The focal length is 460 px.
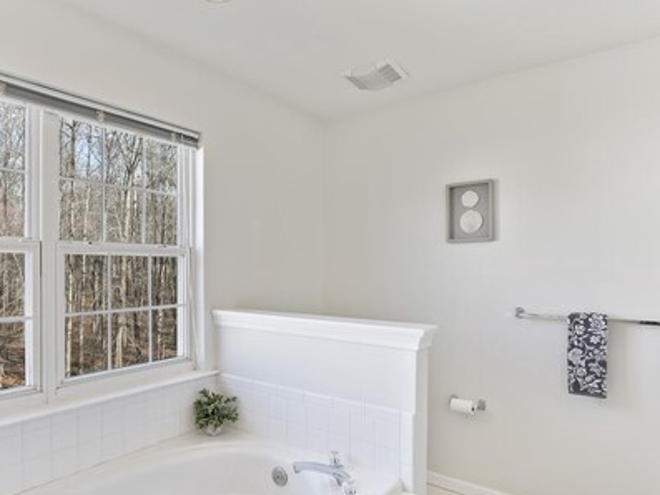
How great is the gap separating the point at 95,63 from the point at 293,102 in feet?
4.59

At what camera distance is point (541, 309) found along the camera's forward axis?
274cm

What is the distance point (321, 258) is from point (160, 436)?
1.73 meters

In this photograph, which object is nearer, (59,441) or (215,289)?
(59,441)

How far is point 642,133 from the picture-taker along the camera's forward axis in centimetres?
257

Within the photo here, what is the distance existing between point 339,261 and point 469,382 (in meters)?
1.14

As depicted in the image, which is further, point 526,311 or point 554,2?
point 526,311

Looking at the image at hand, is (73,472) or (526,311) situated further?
(526,311)

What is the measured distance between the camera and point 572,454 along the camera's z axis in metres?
2.62

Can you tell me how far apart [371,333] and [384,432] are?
42 centimetres

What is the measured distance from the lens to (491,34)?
2407 mm

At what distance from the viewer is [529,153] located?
2814 mm

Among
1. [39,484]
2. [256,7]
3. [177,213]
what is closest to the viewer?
[39,484]

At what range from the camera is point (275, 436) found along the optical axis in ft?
7.39

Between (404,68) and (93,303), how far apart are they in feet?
6.77

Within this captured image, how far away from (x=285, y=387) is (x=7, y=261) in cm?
138

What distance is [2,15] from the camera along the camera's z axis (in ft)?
5.30

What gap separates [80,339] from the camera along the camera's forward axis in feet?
6.18

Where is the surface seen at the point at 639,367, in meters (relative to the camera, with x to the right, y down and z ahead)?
(1.47, 0.60, 2.52)

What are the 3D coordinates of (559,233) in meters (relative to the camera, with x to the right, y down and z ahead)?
(1.18, -0.06, 2.71)

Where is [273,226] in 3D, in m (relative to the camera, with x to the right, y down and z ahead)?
(-0.38, -0.13, 2.94)

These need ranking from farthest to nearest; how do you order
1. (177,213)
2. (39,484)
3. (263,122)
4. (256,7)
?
1. (263,122)
2. (177,213)
3. (256,7)
4. (39,484)

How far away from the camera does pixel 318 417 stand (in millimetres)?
2154
